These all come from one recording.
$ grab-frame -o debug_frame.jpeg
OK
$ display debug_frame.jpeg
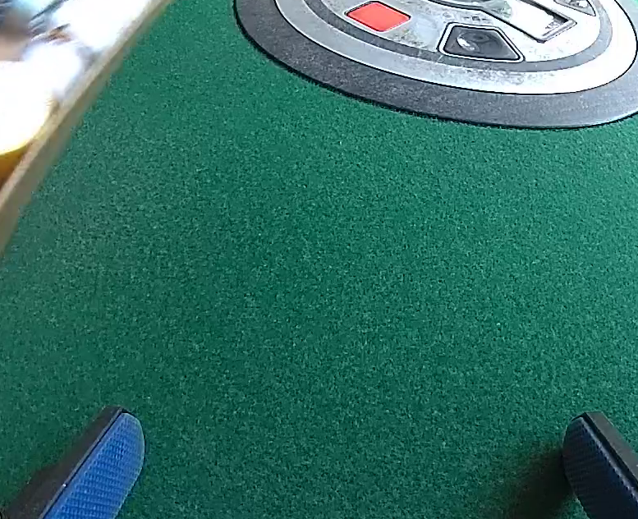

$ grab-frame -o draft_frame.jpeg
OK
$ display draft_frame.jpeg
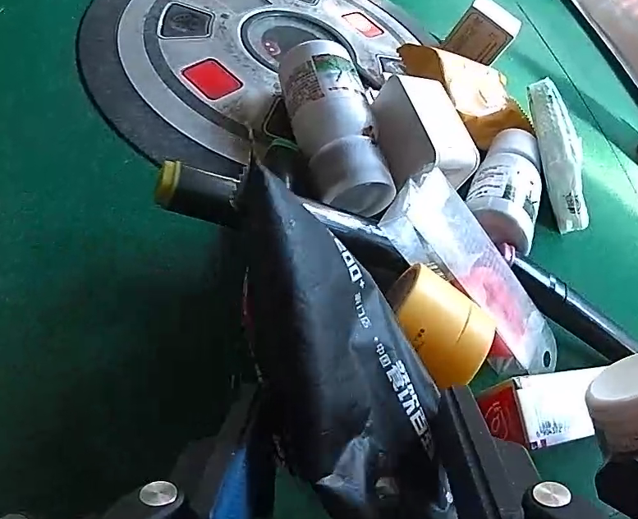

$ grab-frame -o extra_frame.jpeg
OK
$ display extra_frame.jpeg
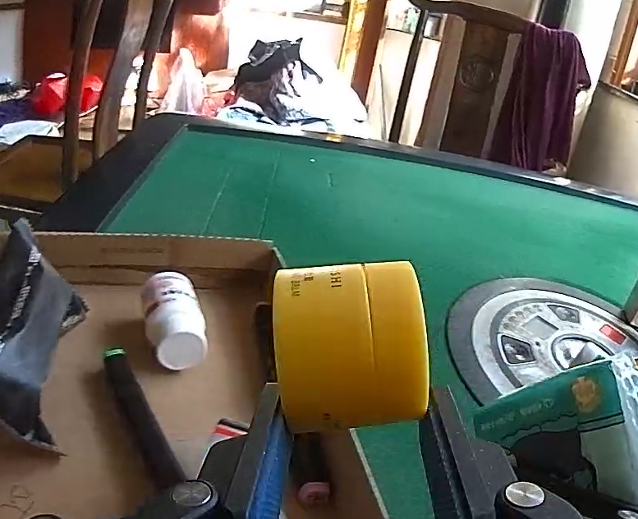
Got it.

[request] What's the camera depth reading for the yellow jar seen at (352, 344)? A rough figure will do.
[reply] 99 mm
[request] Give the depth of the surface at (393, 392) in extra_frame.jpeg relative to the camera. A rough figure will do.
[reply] 100 mm
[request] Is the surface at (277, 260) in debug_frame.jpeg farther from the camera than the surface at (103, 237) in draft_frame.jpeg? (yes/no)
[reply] No
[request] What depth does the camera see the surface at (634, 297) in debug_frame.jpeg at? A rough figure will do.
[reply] 124 mm
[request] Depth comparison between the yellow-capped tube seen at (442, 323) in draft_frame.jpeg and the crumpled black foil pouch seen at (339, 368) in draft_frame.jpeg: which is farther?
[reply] The yellow-capped tube
